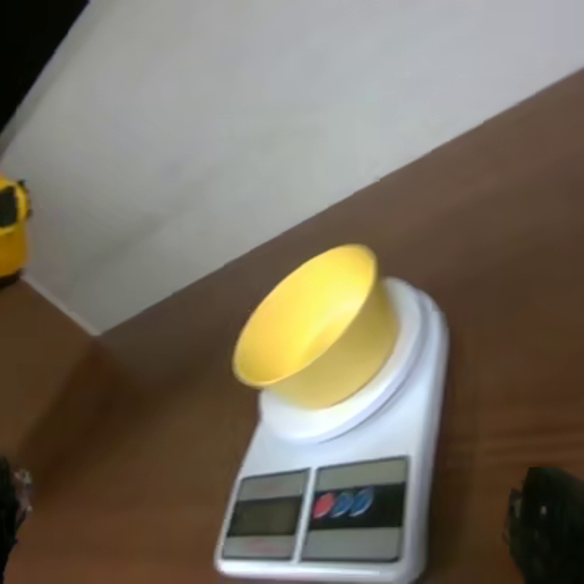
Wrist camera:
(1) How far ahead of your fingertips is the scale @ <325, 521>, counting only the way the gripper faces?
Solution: About 0.147 metres.
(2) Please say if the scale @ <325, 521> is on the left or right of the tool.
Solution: Right.
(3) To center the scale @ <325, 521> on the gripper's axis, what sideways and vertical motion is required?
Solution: Right: 0.030 metres / down: 0.173 metres.
